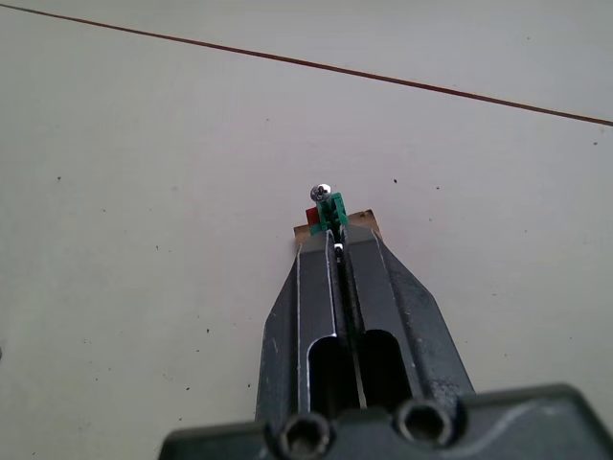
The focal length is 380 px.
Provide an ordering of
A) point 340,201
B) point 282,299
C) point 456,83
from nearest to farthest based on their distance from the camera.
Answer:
point 282,299 → point 340,201 → point 456,83

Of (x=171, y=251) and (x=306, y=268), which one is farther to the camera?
(x=171, y=251)

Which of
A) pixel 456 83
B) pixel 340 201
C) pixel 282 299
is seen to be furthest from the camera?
pixel 456 83

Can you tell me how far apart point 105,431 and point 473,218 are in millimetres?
115

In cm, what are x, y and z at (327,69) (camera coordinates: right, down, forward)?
(0.9, -6.8, 16.1)

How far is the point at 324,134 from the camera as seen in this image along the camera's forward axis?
0.140m

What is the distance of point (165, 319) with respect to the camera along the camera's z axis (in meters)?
0.109

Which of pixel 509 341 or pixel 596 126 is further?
pixel 596 126

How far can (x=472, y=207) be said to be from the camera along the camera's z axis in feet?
0.371

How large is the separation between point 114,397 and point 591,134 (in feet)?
0.547

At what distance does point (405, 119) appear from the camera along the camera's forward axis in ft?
0.453

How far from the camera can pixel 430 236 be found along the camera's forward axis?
109 mm

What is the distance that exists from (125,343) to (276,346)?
0.217ft

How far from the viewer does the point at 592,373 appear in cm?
8.5

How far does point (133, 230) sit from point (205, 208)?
0.085ft

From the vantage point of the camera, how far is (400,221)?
4.47 inches

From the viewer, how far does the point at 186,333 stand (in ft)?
0.348

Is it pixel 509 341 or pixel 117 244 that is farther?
pixel 117 244

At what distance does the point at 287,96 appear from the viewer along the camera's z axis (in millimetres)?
155

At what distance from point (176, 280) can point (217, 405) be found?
40 mm

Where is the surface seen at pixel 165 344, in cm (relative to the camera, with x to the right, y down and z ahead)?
(-4.0, 3.3, 10.5)

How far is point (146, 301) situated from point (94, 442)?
0.038 metres

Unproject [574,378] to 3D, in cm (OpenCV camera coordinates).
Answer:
(6.1, 3.5, 8.5)
